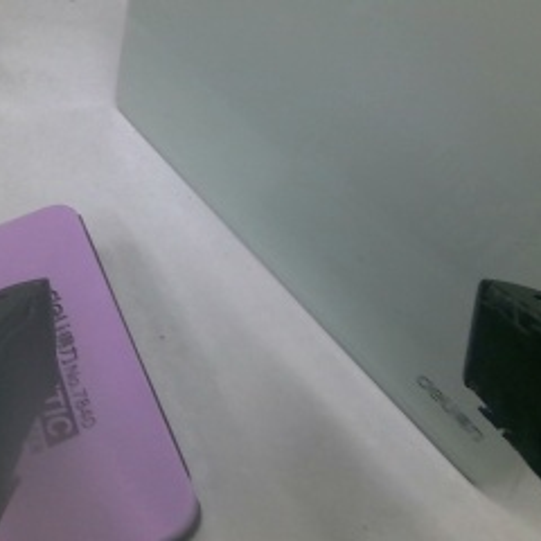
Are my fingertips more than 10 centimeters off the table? no
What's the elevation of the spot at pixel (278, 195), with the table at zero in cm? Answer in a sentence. Its height is 2.6 centimeters.
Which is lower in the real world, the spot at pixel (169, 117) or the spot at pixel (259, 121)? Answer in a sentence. The spot at pixel (169, 117) is lower.
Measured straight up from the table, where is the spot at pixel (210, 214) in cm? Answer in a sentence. It's 0.0 centimeters up.
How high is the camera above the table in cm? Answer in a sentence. The camera is at 15.2 centimeters.
